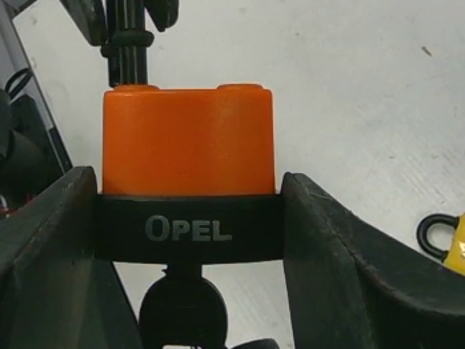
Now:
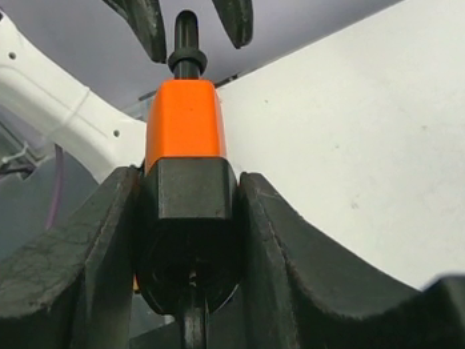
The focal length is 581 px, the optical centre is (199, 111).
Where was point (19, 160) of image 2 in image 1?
out of view
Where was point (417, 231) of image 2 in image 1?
hidden
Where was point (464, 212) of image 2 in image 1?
[290, 90]
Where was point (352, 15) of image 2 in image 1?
out of view
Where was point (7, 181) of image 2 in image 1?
out of view
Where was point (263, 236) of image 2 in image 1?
on the gripper
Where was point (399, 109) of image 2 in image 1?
out of view
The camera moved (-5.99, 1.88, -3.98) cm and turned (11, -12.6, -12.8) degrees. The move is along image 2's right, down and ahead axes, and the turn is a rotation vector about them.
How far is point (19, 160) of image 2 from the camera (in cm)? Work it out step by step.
In image 1: out of view, so can't triangulate
Estimated depth ~ 90.2 cm
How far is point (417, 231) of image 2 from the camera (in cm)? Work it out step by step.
In image 1: hidden, so can't triangulate
Estimated depth ~ 56.0 cm
